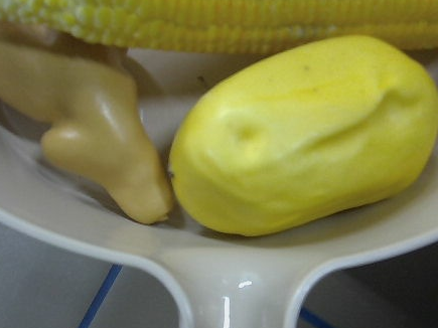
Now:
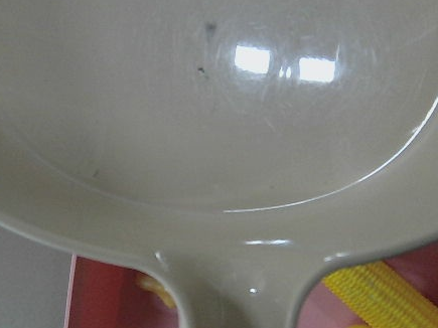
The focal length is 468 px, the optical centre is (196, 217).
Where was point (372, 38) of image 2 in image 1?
out of view
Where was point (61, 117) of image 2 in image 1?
out of view
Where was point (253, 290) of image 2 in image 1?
moved
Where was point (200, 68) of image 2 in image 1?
out of view
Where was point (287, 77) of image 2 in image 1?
out of view
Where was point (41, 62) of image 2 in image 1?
out of view
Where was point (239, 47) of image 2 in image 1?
out of view
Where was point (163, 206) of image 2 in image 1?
out of view
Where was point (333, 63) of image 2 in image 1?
out of view
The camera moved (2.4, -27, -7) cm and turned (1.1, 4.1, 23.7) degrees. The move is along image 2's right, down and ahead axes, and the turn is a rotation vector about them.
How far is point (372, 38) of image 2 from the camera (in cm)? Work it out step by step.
Same point in image 1: out of view, so can't triangulate
Depth ≈ 17.2 cm
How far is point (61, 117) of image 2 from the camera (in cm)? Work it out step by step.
Same point in image 1: out of view, so can't triangulate
Depth ≈ 17.8 cm
